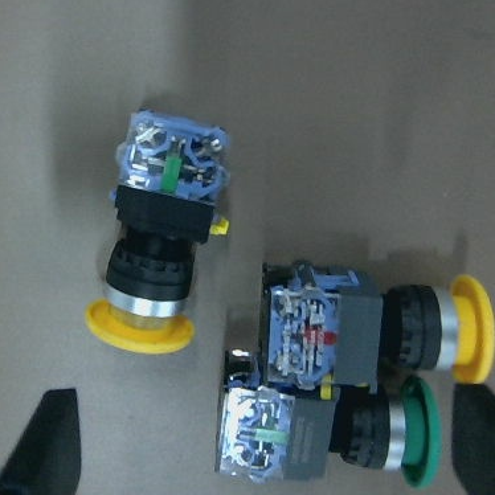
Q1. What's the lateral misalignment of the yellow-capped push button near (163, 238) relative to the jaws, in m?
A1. left: 0.029 meters

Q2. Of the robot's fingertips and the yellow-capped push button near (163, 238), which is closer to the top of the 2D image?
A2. the yellow-capped push button near (163, 238)

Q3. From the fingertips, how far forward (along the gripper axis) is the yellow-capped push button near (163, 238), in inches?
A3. approximately 1.9 inches

